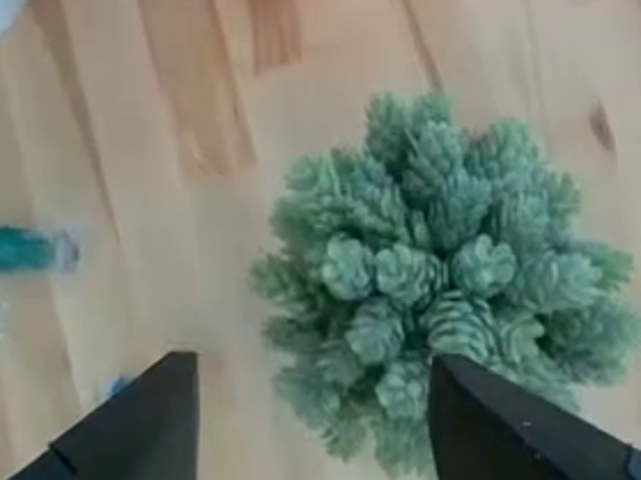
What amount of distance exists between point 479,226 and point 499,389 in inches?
7.31

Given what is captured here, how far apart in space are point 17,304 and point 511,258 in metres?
0.28

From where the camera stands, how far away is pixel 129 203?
0.41m

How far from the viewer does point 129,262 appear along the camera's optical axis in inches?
16.07

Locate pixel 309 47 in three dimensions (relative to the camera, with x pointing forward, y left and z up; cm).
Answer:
(40.9, 0.7, 10.4)

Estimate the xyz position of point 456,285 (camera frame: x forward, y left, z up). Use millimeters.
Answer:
(263, -46, -16)

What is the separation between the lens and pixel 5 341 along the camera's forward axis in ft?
1.35

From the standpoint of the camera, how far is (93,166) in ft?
1.37

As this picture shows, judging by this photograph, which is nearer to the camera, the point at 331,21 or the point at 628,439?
the point at 628,439

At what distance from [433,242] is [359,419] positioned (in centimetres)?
7.2

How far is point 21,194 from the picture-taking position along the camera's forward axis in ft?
1.38

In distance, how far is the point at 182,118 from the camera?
414 millimetres

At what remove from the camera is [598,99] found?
0.39 metres

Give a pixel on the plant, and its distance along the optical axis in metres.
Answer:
[453,274], 0.263 metres

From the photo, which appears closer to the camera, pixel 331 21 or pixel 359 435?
pixel 359 435

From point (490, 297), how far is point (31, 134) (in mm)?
289

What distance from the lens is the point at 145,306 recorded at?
1.327 feet

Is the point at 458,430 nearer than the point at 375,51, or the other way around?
the point at 458,430
